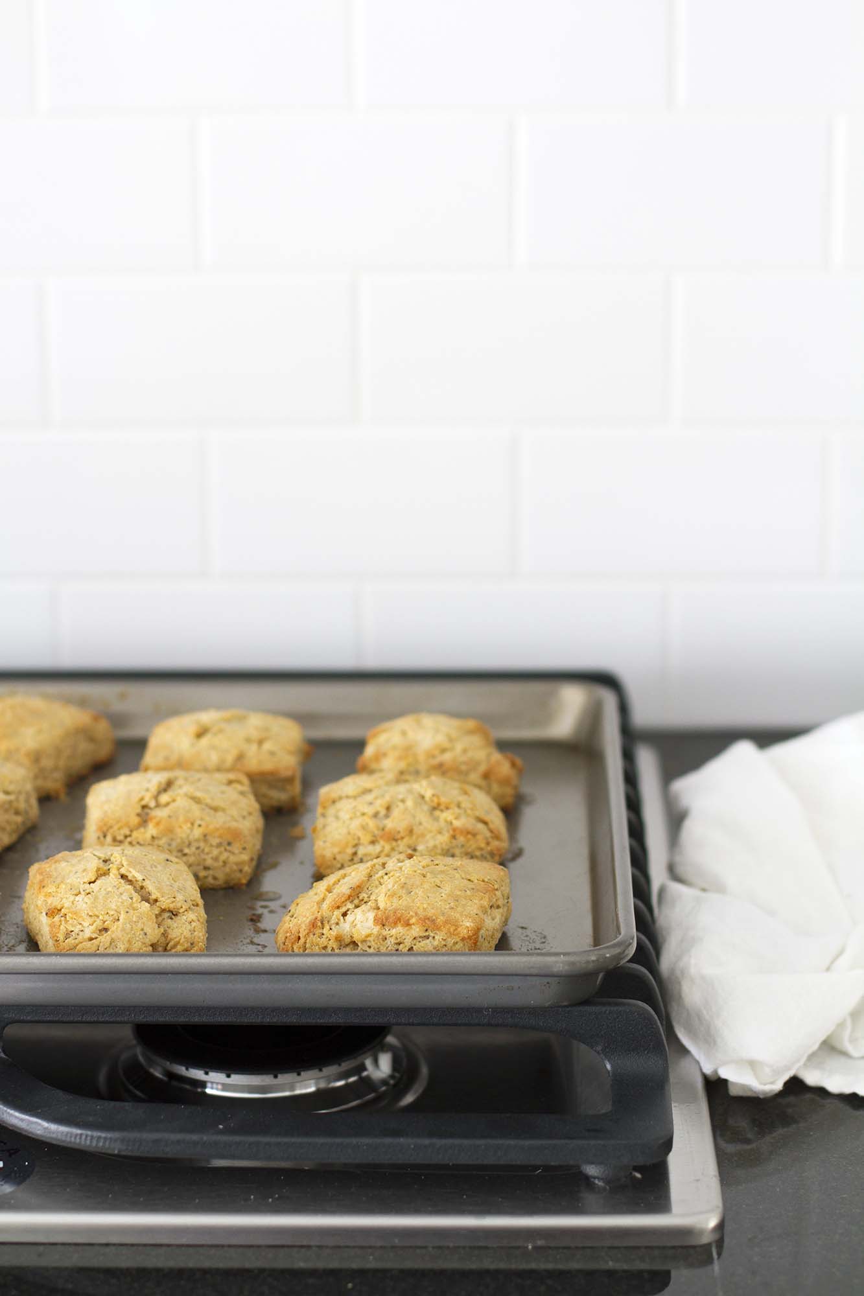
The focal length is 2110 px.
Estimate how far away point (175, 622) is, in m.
1.022
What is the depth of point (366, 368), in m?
0.985
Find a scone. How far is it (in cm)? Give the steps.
Position in the image: (401, 906)
Edges: (279, 924), (507, 895)
Size in pixels = √((507 - 279)² + (924 - 895)²) = 230 px
Physical size ≈ 8.0 cm
Depth = focal length × physical size / size in pixels = 2110 × 8.0 / 230 = 73.4 cm
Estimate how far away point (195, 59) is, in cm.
95.2
